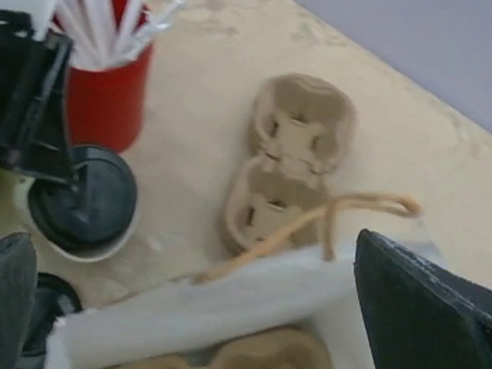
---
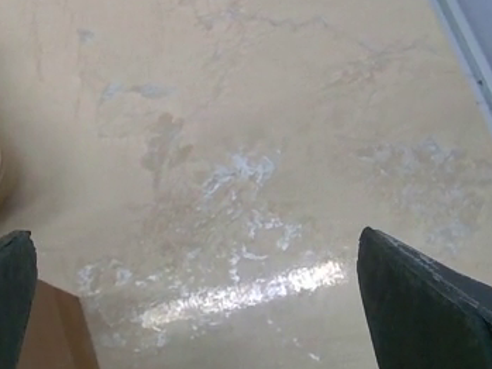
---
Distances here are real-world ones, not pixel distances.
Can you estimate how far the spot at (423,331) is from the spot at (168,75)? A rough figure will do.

45 centimeters

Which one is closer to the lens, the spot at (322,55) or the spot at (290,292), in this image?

The spot at (290,292)

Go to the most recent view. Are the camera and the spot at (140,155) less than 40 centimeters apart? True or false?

False

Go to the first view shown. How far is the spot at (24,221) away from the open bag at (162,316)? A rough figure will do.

27 centimeters

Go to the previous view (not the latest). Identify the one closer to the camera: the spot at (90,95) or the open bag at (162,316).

The open bag at (162,316)

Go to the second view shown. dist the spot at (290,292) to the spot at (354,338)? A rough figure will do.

6 centimeters

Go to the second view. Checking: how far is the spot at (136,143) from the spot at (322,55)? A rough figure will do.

20 centimeters

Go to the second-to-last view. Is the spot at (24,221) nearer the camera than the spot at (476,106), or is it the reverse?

The spot at (24,221)

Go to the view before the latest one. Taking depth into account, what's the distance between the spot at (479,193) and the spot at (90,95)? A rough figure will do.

47 centimeters

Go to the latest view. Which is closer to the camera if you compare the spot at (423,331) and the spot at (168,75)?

The spot at (423,331)

